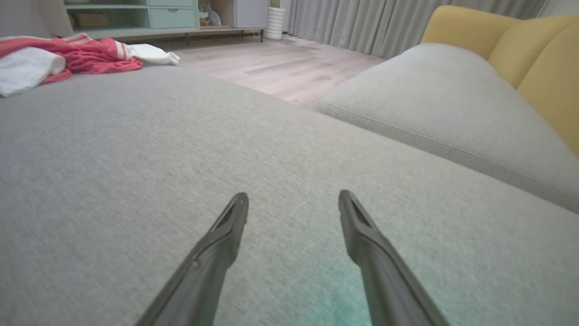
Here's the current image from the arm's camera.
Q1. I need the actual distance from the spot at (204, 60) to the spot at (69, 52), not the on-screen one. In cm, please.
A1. 177.9 cm

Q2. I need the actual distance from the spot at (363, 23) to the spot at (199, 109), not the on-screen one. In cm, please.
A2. 367.4 cm

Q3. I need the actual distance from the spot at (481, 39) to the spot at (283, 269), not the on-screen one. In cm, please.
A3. 276.0 cm

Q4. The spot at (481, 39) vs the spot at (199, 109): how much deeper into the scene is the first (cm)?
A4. 161.7 cm

